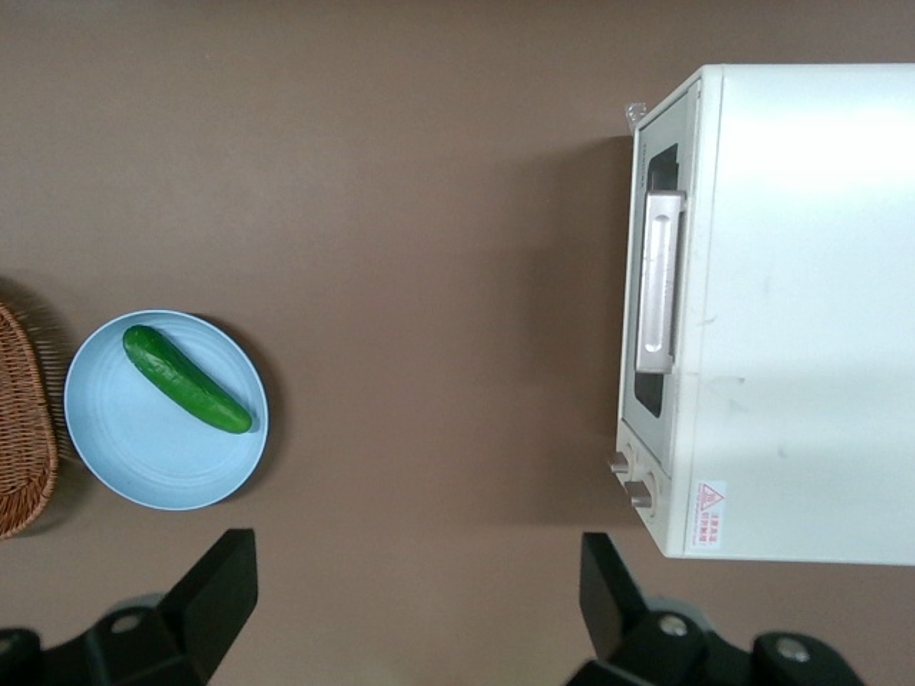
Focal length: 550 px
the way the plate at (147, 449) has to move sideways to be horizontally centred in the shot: right.
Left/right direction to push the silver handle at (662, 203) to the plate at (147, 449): left.
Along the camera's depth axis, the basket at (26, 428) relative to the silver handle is farther.
